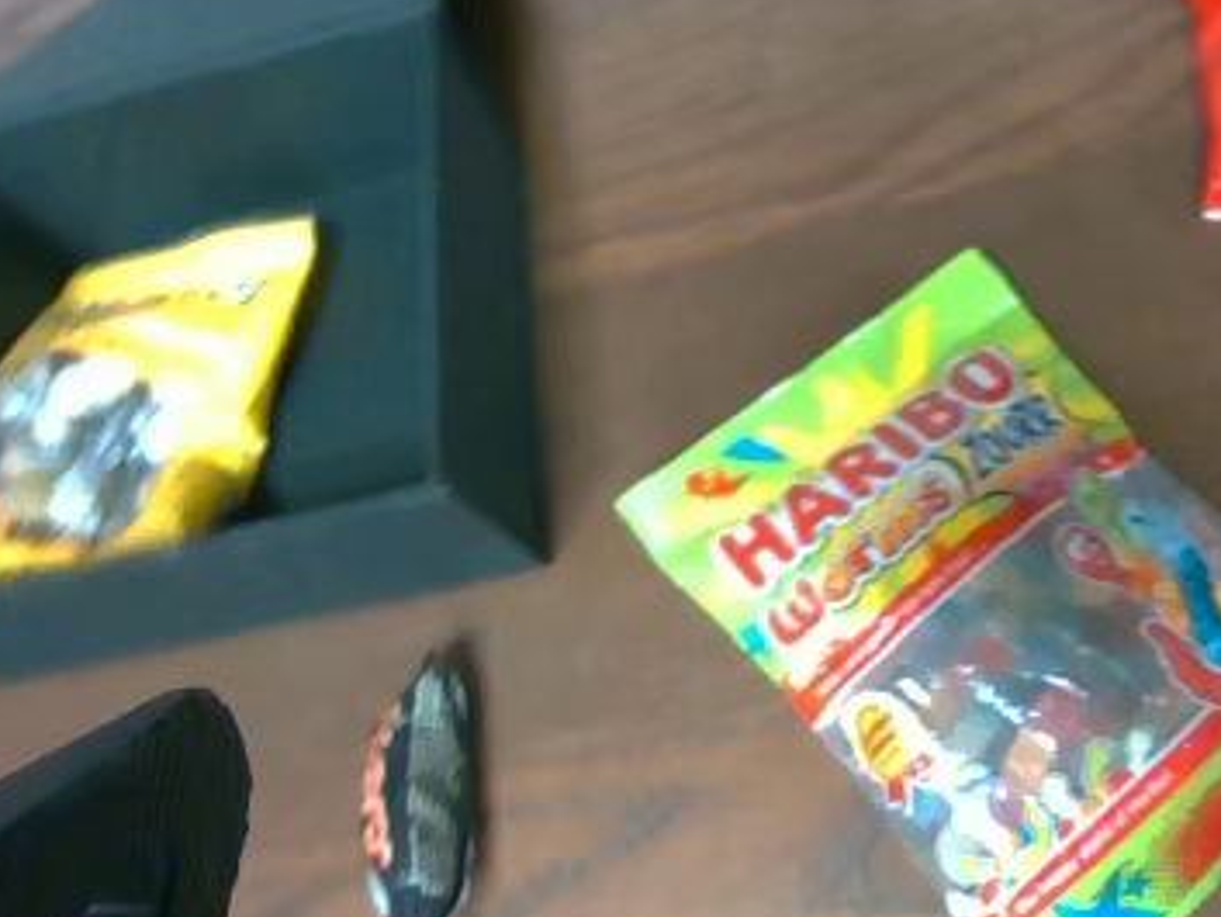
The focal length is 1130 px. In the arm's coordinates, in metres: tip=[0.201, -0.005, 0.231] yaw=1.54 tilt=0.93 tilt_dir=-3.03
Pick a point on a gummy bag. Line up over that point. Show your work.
Gummy bag: at (1049, 652)
Spot straight below the gripper: (942, 905)
Gap right in the image ≈ 0.032 m
Gap up in the image ≈ 0.061 m
Image right, in the arm's axes = (cos(yaw), sin(yaw)) = (cos(1.54), sin(1.54)) = (0.031, 1.000)
Image up, in the arm's axes = (-sin(yaw), cos(yaw)) = (-1.000, 0.031)
Move = gap right × image right + gap up × image up = 0.032 × (0.031, 1.000) + 0.061 × (-1.000, 0.031) = (-0.060, 0.034) m
New position = tip + move = (0.201, -0.005) + (-0.060, 0.034) = (0.141, 0.029) m
Length of the move = √((-0.060)² + 0.034²) = 0.069 m
Lined up to begin with (within 0.02 m)? 0.069 ≥ 0.02, so no
